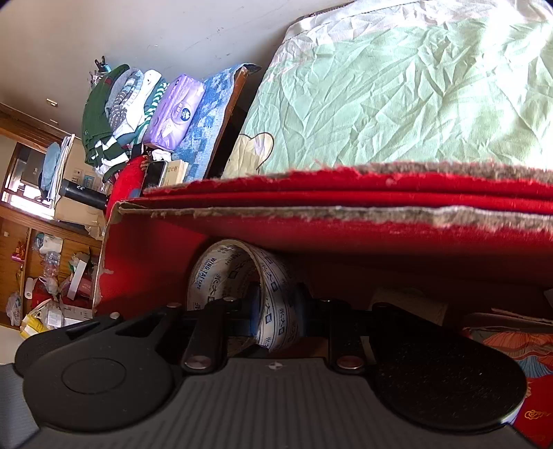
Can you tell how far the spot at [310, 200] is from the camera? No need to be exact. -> I'd say 6 cm.
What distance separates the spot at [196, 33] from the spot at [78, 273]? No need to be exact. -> My estimate is 208 cm.
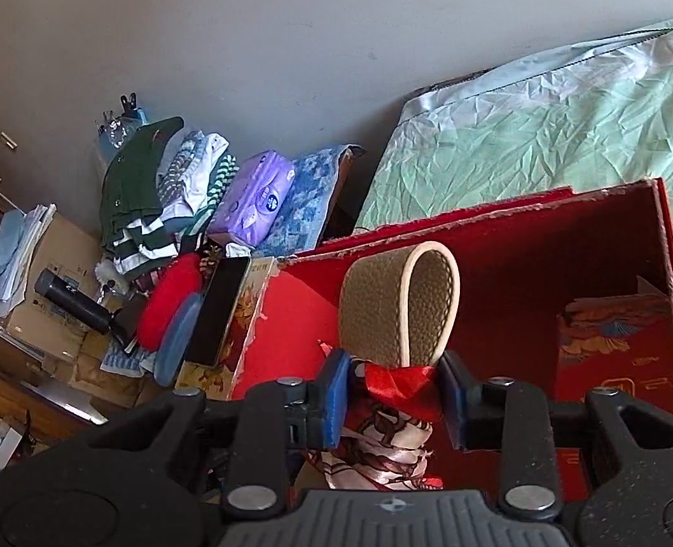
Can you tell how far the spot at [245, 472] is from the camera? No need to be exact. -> I'd say 7 cm.
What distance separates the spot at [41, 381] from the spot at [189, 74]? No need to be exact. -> My estimate is 346 cm.
